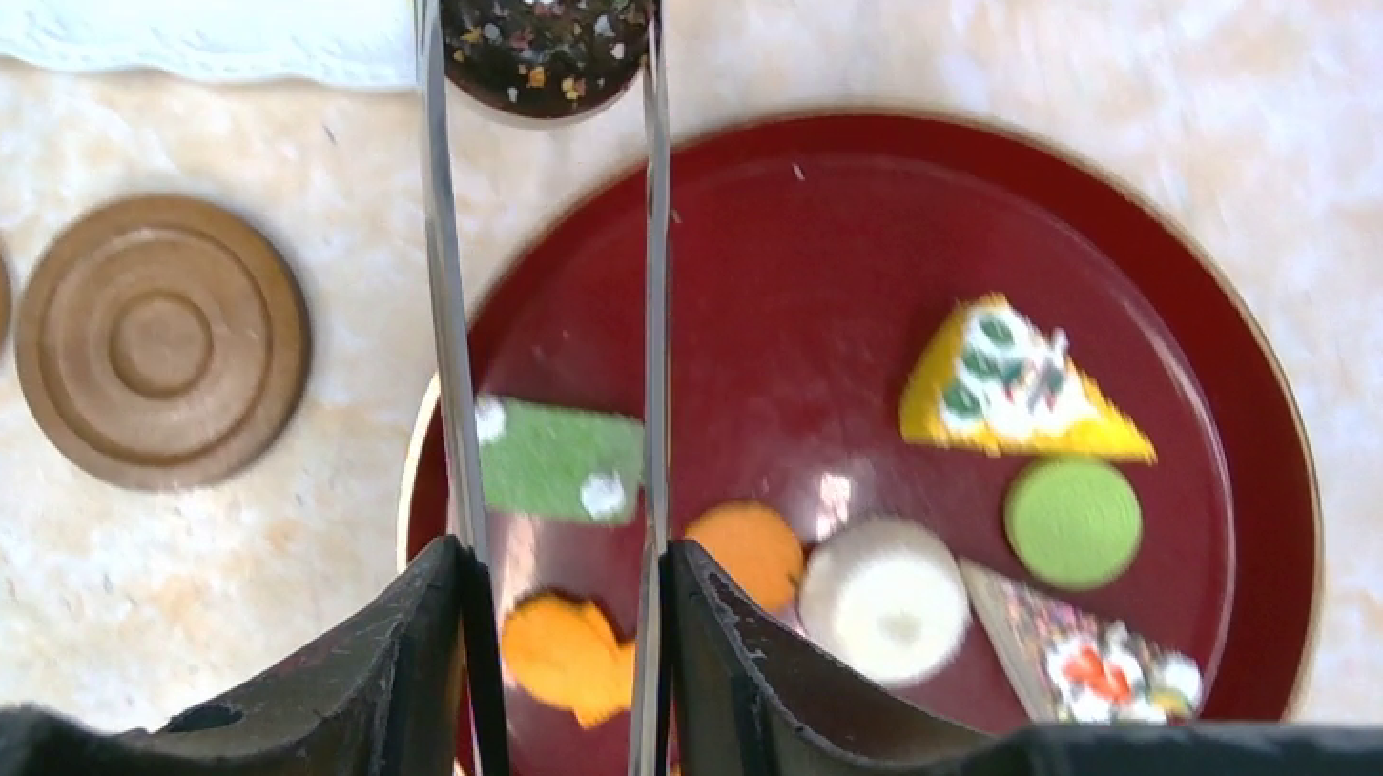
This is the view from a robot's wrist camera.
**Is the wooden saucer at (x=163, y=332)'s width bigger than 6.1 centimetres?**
yes

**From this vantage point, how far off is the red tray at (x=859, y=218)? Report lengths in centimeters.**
29.2 centimetres

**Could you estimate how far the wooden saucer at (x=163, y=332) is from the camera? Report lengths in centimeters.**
30.5 centimetres

